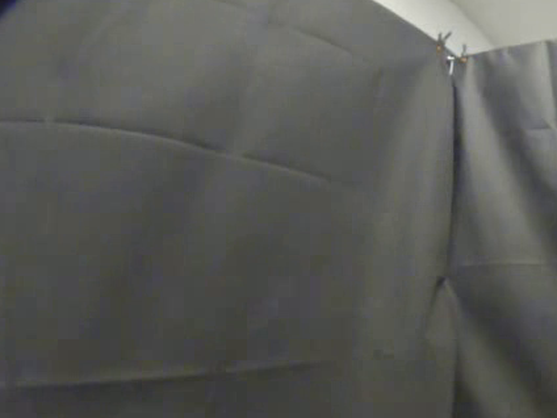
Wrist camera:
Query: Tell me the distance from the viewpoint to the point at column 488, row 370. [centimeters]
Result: 90.9 cm from the camera.
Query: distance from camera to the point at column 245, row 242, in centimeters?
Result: Depth: 76.6 cm.
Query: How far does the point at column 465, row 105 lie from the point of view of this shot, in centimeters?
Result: 128.6 cm or so.
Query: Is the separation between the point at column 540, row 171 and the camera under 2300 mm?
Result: yes
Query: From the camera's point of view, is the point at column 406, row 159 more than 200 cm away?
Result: no
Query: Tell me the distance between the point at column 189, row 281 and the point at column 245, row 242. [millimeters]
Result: approx 135 mm
